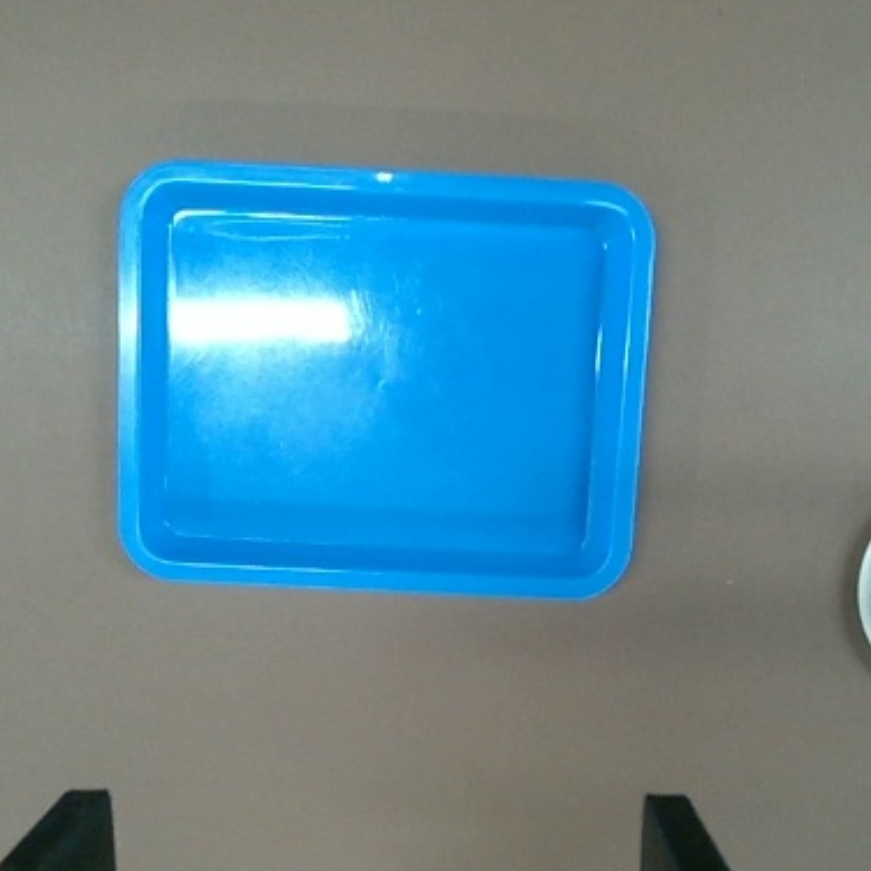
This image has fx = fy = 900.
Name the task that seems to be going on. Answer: Robotic pick-and-place, perhaps
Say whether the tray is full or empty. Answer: Empty
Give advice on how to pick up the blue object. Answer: Grip it firmly by its raised rim and keep it level while lifting.
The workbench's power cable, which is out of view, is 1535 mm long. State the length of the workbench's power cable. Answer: The workbench's power cable is 1535 mm long.
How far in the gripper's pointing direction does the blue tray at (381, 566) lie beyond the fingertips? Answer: 43.1 cm
